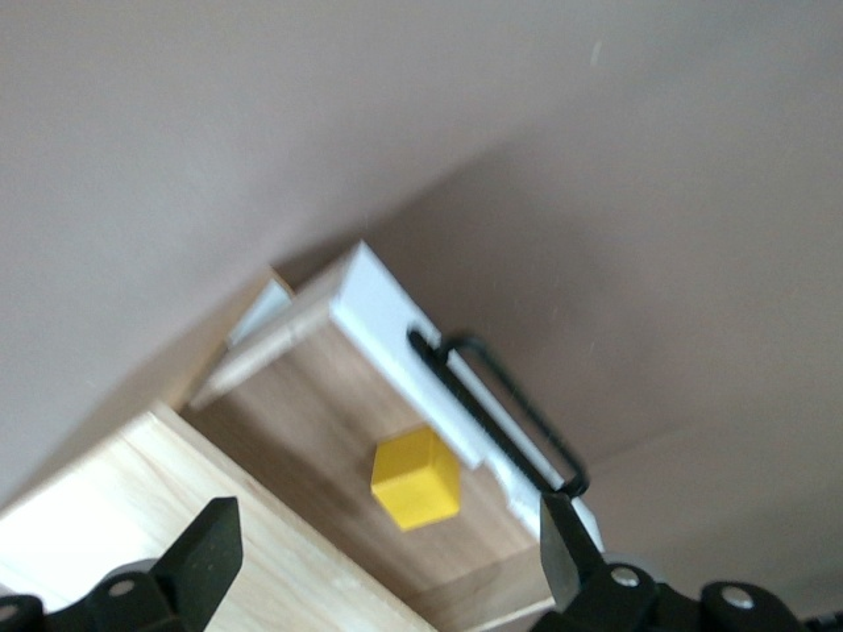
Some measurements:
> If the hand keeps moving straight where it points, how far until the fingertips are level with the block (meters)? Leave out the unit.
0.211
> State the lateral offset of the block with respect to the gripper tips. In meters, please.
right: 0.007
